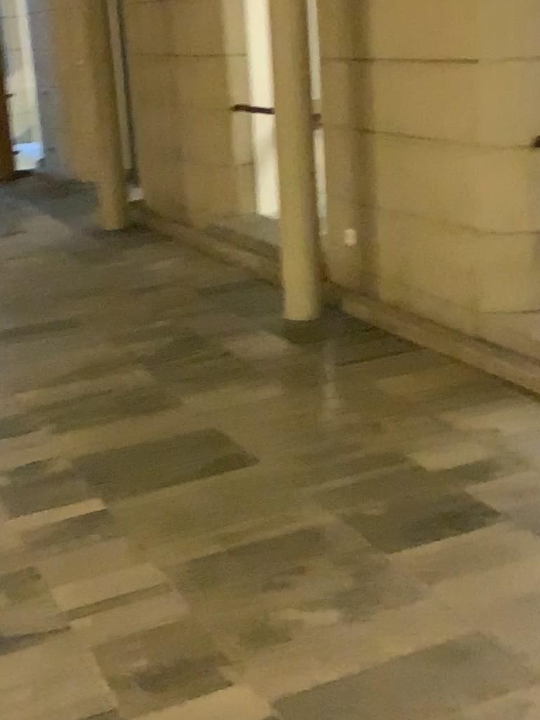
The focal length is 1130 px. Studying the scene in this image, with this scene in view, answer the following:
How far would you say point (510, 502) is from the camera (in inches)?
142

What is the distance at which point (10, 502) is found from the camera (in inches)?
150

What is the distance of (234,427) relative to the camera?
4.33 meters

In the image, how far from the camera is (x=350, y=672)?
2.76 meters

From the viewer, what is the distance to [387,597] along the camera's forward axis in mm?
3081

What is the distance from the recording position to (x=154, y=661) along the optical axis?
2.85 metres

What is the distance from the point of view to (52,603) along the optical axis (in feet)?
10.3

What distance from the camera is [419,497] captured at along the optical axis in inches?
145

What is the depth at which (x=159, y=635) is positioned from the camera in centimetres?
297
